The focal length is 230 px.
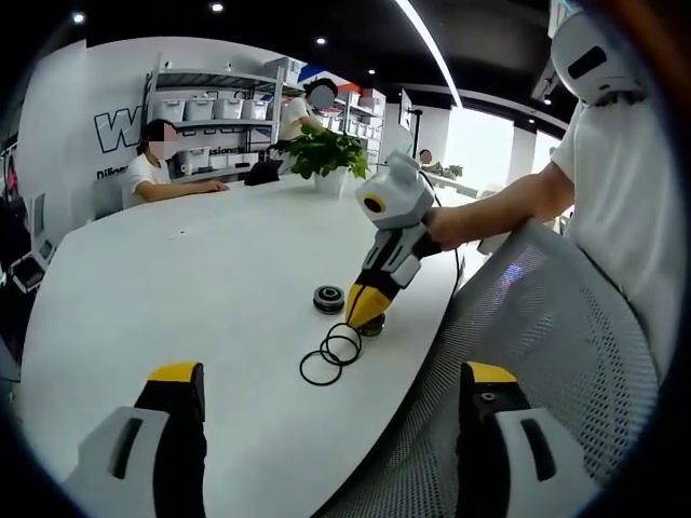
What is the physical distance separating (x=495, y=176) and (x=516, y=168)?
2.068ft

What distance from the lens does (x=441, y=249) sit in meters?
0.297

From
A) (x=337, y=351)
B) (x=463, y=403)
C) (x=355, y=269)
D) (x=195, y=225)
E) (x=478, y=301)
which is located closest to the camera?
(x=463, y=403)

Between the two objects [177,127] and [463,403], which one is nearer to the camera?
[463,403]

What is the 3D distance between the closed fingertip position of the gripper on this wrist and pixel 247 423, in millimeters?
125

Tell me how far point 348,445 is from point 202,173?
2.437 metres

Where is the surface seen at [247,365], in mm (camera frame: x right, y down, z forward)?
(-98, 108, 210)

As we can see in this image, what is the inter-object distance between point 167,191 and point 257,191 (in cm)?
45.1

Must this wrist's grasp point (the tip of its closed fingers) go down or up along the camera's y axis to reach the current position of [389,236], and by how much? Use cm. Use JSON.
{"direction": "up", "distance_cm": 9.0}

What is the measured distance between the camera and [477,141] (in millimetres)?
4179

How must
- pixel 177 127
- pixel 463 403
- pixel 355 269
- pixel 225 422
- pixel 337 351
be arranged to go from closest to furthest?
1. pixel 463 403
2. pixel 225 422
3. pixel 337 351
4. pixel 355 269
5. pixel 177 127

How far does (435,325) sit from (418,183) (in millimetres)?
191

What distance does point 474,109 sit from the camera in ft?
12.587

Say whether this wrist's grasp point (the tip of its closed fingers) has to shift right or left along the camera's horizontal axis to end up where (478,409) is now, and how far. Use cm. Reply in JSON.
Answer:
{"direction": "right", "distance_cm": 4.9}

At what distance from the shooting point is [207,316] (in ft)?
0.858

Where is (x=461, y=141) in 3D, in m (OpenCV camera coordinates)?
(2.900, -2.901, 4.397)

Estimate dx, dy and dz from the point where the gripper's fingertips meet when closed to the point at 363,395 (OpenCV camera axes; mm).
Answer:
(18, 72, 81)

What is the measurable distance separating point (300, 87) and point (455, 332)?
320.3 cm

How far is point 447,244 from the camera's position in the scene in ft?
0.940

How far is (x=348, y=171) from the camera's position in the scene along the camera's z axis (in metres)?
0.926

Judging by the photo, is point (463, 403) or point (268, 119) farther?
point (268, 119)

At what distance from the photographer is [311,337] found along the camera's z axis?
0.259 meters

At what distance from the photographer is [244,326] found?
0.258 metres

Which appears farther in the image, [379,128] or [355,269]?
[379,128]

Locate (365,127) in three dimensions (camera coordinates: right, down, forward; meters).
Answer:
(0.470, -2.588, 3.845)

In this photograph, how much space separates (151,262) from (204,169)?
7.006 feet

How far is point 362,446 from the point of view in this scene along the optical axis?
0.484 ft
